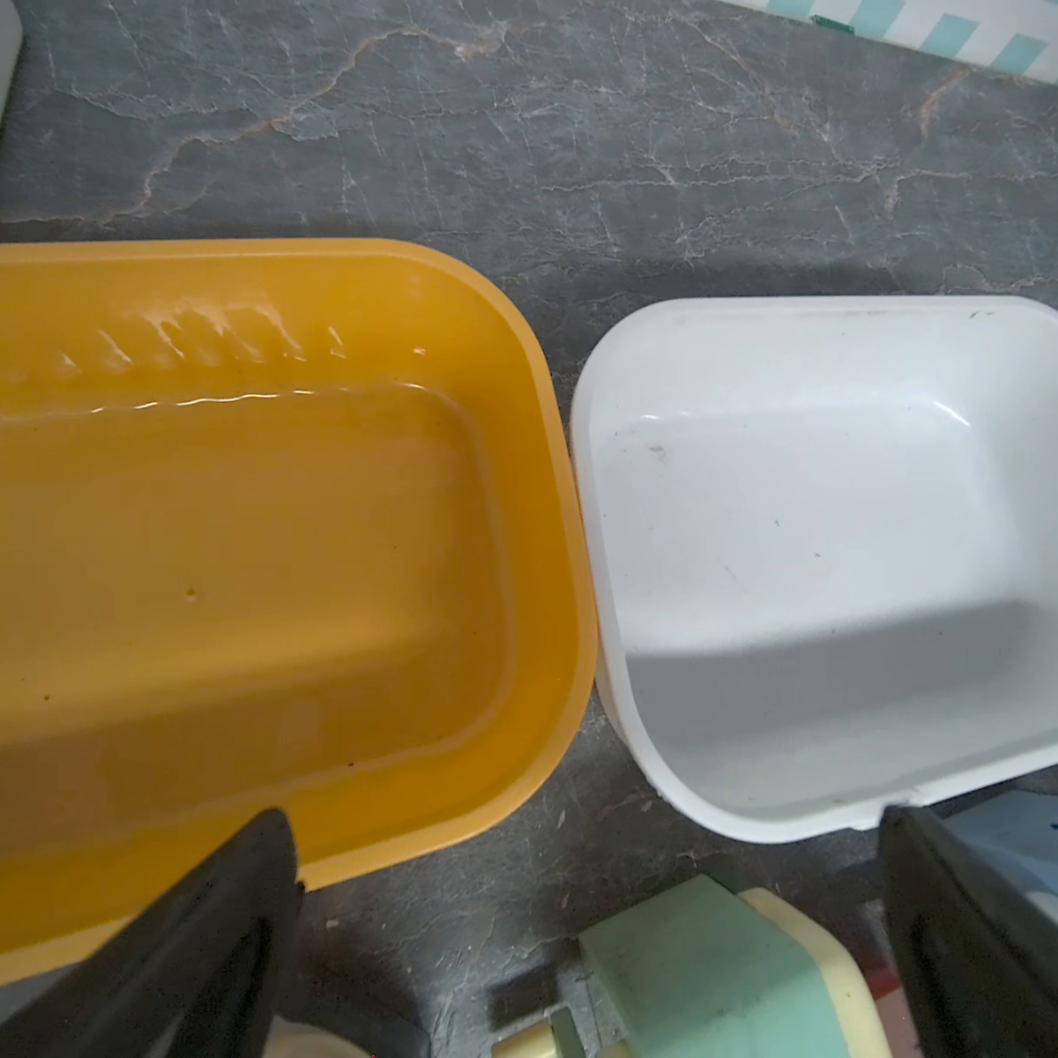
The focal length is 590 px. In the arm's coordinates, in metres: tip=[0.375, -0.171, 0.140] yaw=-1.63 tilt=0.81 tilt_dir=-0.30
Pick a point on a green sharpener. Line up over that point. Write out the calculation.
Green sharpener: pixel (707, 972)
Where the gripper would land: (520, 797)
Error right in the picture ≈ 0.051 m
Error up in the picture ≈ -0.041 m
Picture right, in the arm's axes = (cos(yaw), sin(yaw)) = (cos(-1.63), sin(-1.63)) = (-0.059, -0.998)
Picture up, in the arm's axes = (-sin(yaw), cos(yaw)) = (0.998, -0.059)
Move = error right * picture right + error up * picture up = 0.051 * (-0.059, -0.998) + (-0.041) * (0.998, -0.059) = (-0.044, -0.048) m
New position = tip + move = (0.375, -0.171) + (-0.044, -0.048) = (0.331, -0.219) m
Length of the move = sqrt((-0.044)^2 + (-0.048)^2) = 0.065 m
Lined up to begin with (within 0.02 m)? 0.065 >= 0.02, so no
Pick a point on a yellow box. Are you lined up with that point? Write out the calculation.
Yellow box: pixel (138, 566)
Where the gripper would land: (520, 797)
Error right in the picture ≈ -0.123 m
Error up in the picture ≈ 0.064 m
Picture right, in the arm's axes = (cos(yaw), sin(yaw)) = (cos(-1.63), sin(-1.63)) = (-0.059, -0.998)
Picture up, in the arm's axes = (-sin(yaw), cos(yaw)) = (0.998, -0.059)
Move = error right * picture right + error up * picture up = -0.123 * (-0.059, -0.998) + 0.064 * (0.998, -0.059) = (0.071, 0.119) m
New position = tip + move = (0.375, -0.171) + (0.071, 0.119) = (0.446, -0.052) m
Length of the move = sqrt(0.071^2 + 0.119^2) = 0.139 m
Lined up (within 0.02 m)? 0.139 >= 0.02, so no
